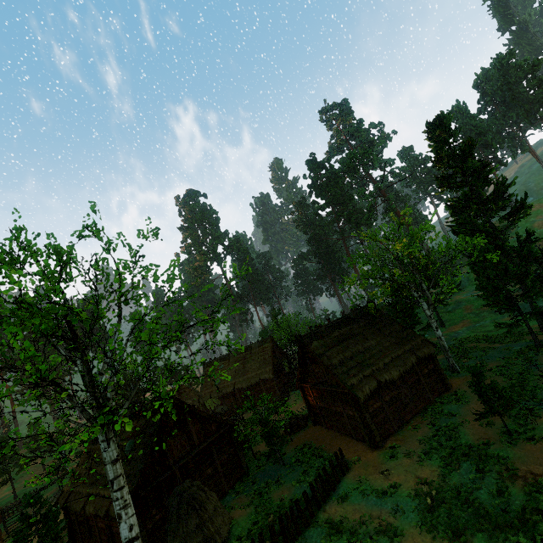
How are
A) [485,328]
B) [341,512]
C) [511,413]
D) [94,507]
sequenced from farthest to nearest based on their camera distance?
[485,328] > [94,507] > [511,413] > [341,512]

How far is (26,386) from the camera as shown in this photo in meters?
59.8

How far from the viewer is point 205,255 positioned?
72.4 metres

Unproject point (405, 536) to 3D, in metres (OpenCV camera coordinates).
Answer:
(5.37, 10.58, 10.84)

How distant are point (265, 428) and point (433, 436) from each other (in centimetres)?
1108

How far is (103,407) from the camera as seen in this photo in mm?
9219

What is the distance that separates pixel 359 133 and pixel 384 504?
73962 mm

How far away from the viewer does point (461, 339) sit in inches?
1212

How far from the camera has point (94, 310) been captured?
10539 millimetres

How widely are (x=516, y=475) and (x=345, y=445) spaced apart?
9763mm

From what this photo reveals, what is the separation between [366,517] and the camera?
12461 mm

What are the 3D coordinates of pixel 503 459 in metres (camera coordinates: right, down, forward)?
(10.63, 8.61, 12.44)

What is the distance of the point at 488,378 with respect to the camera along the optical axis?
1978 cm

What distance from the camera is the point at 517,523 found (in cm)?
930

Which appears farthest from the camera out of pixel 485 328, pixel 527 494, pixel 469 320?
pixel 469 320

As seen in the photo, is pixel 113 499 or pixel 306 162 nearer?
pixel 113 499

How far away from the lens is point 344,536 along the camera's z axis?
1194 centimetres

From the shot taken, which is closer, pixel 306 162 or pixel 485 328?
pixel 485 328

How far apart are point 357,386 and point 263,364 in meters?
22.2

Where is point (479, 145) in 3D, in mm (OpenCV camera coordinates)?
(51497, -31150, 67125)

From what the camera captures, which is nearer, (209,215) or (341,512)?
(341,512)

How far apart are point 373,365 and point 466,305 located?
33.1 metres

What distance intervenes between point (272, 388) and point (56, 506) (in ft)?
76.4
